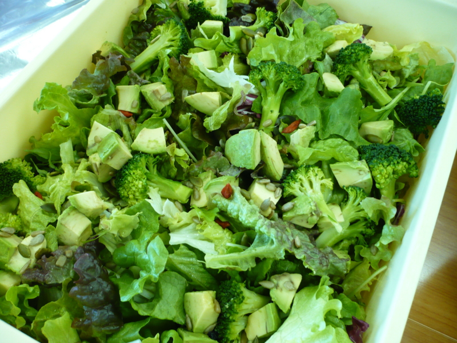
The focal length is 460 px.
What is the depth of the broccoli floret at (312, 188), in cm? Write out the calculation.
Edges: (283, 189), (342, 228)
Physical size ~ 5.6 cm
Size in the image = sqrt((342 - 283)**2 + (228 - 189)**2) = 71 px
Depth = focal length * physical size / size in the image = 460 * 5.6 / 71 = 36.3 cm
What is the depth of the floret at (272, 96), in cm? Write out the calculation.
Edges: (268, 61), (268, 133)
Physical size ~ 6.4 cm
Size in the image = 133 - 61 = 72 px
Depth = focal length * physical size / size in the image = 460 * 6.4 / 72 = 40.9 cm
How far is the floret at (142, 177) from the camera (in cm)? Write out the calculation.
Edges: (116, 188), (191, 189)
Physical size ~ 6.0 cm
Size in the image = sqrt((191 - 116)**2 + (189 - 188)**2) = 75 px
Depth = focal length * physical size / size in the image = 460 * 6.0 / 75 = 36.8 cm
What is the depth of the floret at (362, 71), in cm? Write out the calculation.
Edges: (355, 43), (381, 106)
Physical size ~ 6.2 cm
Size in the image = sqrt((381 - 355)**2 + (106 - 43)**2) = 68 px
Depth = focal length * physical size / size in the image = 460 * 6.2 / 68 = 41.9 cm
